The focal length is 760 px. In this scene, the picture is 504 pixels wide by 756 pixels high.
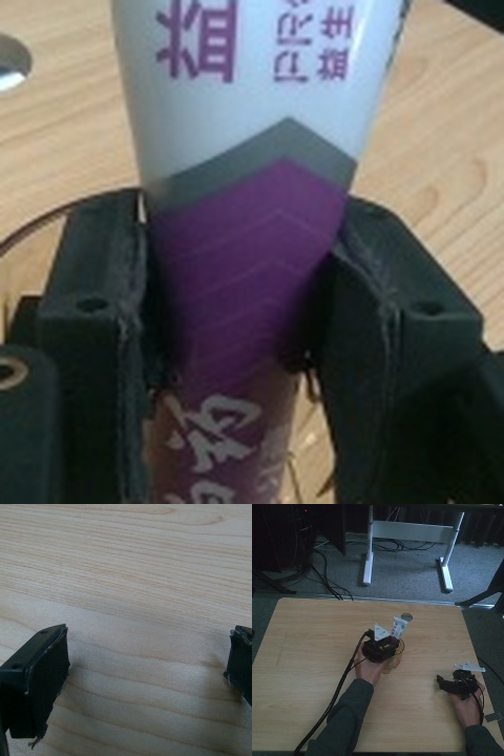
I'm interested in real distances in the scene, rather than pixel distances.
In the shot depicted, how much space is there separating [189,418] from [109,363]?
22 millimetres

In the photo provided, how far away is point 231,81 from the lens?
0.08 meters

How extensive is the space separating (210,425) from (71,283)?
0.03 meters

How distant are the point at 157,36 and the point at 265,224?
0.02m

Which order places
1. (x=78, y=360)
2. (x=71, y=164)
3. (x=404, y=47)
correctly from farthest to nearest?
(x=404, y=47), (x=71, y=164), (x=78, y=360)

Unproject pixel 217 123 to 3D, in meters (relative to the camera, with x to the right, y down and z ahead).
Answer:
(-0.004, -0.014, 0.083)

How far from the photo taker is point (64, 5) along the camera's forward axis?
0.35 m

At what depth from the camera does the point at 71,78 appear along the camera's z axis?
0.31m

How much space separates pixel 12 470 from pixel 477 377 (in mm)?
44

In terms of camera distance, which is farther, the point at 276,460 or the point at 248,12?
the point at 276,460

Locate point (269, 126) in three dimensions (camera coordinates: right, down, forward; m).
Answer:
(0.002, -0.014, 0.084)

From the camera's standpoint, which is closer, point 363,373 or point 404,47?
point 363,373

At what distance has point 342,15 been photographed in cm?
8.1

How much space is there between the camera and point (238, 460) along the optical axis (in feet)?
0.32

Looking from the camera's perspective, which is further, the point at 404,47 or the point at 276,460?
the point at 404,47

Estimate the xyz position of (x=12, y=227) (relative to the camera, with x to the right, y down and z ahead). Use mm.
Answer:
(-82, -8, 250)

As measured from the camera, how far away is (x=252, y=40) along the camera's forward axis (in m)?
0.08

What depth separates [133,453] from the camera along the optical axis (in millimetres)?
80

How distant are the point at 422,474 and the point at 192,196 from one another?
1.52 inches

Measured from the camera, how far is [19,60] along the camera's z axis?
32.7 cm

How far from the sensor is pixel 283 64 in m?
0.08

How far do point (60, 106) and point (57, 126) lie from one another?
1.4 cm

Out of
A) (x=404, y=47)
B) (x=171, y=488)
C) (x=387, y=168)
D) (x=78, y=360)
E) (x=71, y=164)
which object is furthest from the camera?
(x=404, y=47)
